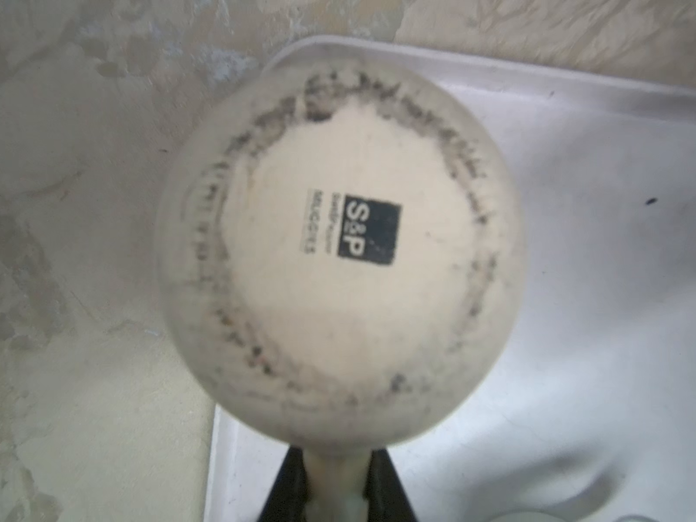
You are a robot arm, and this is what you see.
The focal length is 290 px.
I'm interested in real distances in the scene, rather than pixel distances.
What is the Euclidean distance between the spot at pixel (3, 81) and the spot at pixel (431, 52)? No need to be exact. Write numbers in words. Twenty-two centimetres
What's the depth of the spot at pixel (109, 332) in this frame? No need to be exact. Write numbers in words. Sixteen centimetres
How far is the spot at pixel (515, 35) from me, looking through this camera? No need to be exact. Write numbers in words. Fourteen centimetres
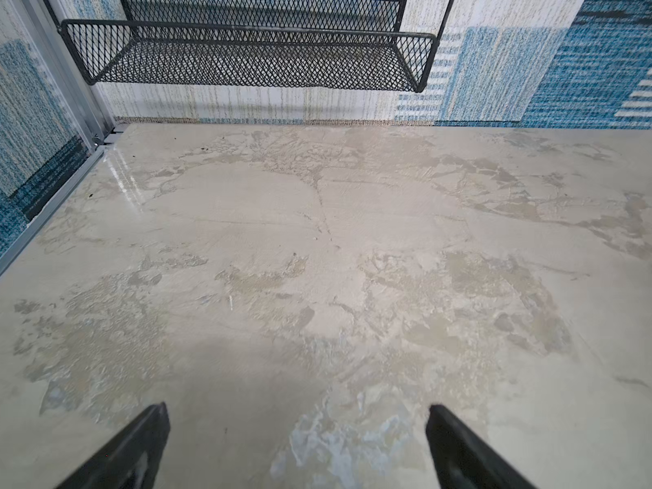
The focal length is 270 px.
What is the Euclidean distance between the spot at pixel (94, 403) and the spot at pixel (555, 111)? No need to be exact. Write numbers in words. Sixty-three centimetres
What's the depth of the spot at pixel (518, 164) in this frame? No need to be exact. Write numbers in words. Thirty-five centimetres
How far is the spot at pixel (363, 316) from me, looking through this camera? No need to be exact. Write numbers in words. Twenty centimetres
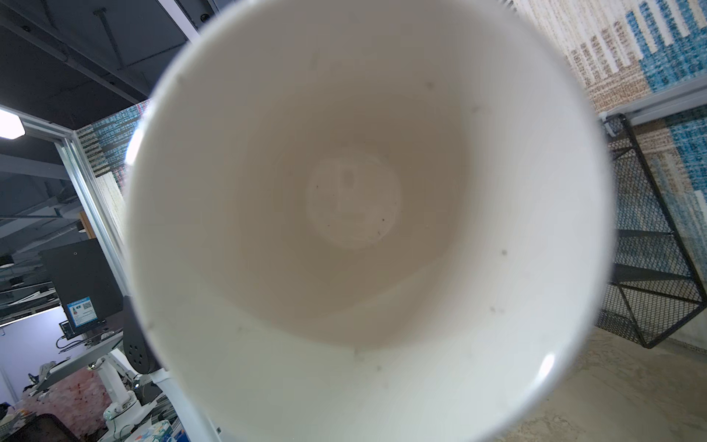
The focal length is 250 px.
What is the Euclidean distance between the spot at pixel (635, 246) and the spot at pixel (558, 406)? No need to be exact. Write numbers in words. Twenty-nine centimetres
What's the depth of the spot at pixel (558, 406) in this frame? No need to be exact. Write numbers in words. Forty-one centimetres
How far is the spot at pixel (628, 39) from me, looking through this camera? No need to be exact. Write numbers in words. Thirty-five centimetres
